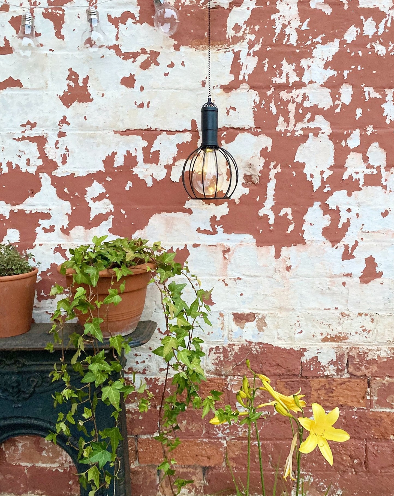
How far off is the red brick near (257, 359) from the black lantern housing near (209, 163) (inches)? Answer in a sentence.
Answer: The direct distance between the black lantern housing near (209, 163) and the red brick near (257, 359) works out to 20 inches.
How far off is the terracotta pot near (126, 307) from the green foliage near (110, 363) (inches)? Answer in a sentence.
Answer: The direct distance between the green foliage near (110, 363) and the terracotta pot near (126, 307) works out to 6 inches.
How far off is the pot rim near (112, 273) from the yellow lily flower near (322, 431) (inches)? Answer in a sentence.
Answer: The direct distance between the yellow lily flower near (322, 431) and the pot rim near (112, 273) works out to 20 inches.
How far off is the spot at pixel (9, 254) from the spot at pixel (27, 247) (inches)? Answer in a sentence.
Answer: The direct distance between the spot at pixel (27, 247) and the spot at pixel (9, 254) works out to 4 inches.
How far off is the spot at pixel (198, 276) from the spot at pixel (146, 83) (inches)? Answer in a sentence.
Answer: The direct distance between the spot at pixel (146, 83) and the spot at pixel (198, 276) works out to 19 inches.
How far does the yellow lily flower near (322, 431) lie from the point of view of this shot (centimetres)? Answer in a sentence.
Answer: Relative to the camera, the yellow lily flower near (322, 431) sits at a depth of 90 centimetres.
